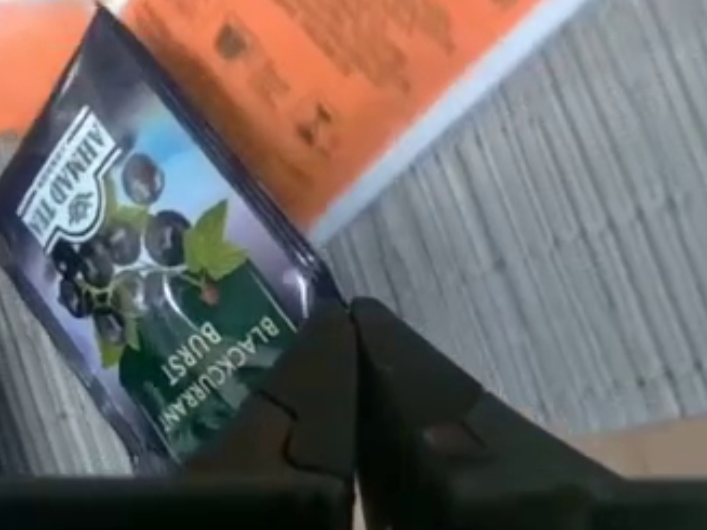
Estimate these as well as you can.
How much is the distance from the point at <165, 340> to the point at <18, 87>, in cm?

5.9 centimetres

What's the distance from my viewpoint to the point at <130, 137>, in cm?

11.4 centimetres

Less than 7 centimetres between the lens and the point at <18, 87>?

No

